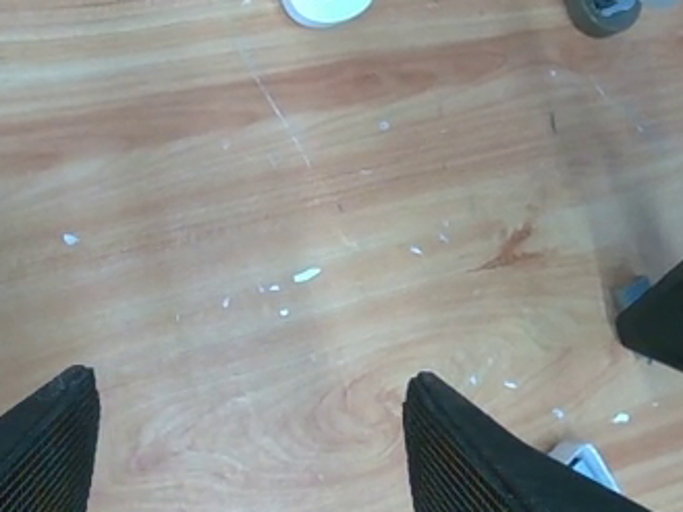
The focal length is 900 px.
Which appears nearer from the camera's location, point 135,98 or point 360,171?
point 135,98

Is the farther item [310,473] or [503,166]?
[503,166]

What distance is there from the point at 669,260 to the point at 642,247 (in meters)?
0.013

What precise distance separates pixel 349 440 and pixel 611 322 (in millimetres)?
106

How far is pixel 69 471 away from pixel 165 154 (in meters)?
0.142

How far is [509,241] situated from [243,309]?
0.095m

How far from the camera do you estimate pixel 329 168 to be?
27.5 cm

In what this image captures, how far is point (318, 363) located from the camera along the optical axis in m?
0.268

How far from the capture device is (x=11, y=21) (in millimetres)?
236

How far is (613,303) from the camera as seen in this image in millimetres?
318

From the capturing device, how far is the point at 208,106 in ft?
0.851

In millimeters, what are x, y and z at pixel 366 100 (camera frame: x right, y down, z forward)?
(7, -48, 282)

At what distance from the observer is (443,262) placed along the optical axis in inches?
11.39

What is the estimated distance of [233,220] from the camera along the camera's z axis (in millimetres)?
260

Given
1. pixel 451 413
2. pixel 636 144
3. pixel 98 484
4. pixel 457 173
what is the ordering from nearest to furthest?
pixel 451 413, pixel 98 484, pixel 457 173, pixel 636 144

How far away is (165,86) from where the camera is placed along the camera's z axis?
25.4cm

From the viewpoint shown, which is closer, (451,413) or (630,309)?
(451,413)

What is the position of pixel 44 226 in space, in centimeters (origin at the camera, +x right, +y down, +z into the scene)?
(-8.0, -0.8, 23.6)

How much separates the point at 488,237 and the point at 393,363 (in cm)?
5.4

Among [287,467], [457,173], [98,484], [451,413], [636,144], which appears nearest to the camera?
[451,413]

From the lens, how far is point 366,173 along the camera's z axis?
280mm

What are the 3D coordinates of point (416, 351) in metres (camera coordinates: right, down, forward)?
(0.022, 0.030, 0.283)
